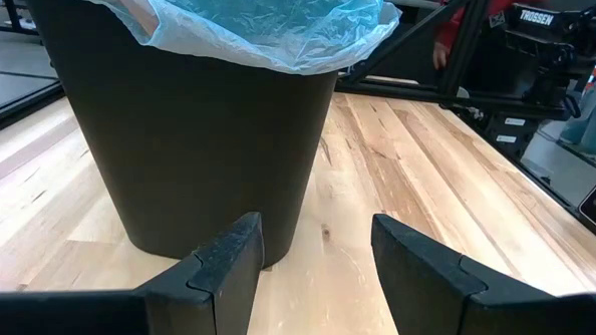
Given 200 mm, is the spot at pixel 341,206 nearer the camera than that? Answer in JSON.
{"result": false}
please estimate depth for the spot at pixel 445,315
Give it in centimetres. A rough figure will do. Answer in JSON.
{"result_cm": 7}
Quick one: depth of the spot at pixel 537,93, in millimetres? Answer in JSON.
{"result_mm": 886}
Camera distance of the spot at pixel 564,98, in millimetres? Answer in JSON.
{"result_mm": 883}
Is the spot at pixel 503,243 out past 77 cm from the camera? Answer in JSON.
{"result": false}
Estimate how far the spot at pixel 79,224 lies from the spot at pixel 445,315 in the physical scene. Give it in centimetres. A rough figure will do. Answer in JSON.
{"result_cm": 31}
